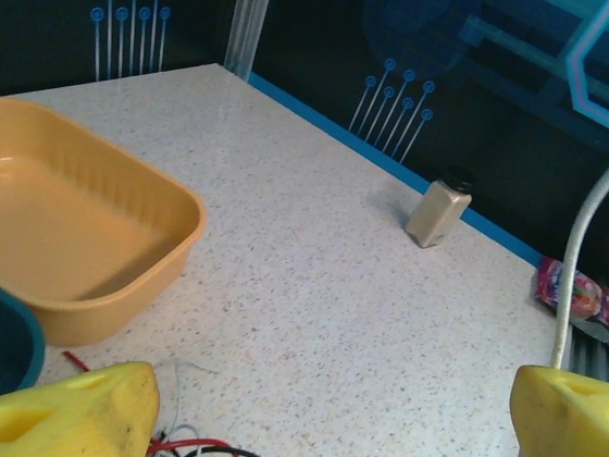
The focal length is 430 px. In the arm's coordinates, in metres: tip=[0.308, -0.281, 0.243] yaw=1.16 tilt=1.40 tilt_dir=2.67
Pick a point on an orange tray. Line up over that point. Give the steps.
Orange tray: at (89, 232)
Going straight down, the gripper lands: below the picture
Gap right in the picture ~ -0.160 m
Gap up in the picture ~ 0.247 m
Picture right, in the arm's axes = (cos(yaw), sin(yaw)) = (cos(1.16), sin(1.16)) = (0.399, 0.917)
Picture up, in the arm's axes = (-sin(yaw), cos(yaw)) = (-0.917, 0.399)
Move = gap right * picture right + gap up * picture up = -0.160 * (0.399, 0.917) + 0.247 * (-0.917, 0.399) = (-0.290, -0.048) m
Goal = tip + move = (0.308, -0.281) + (-0.290, -0.048) = (0.018, -0.329) m
Length of the move = sqrt((-0.290)**2 + (-0.048)**2) = 0.294 m
Already lined up (within 0.02 m)? 0.294 >= 0.02, so no
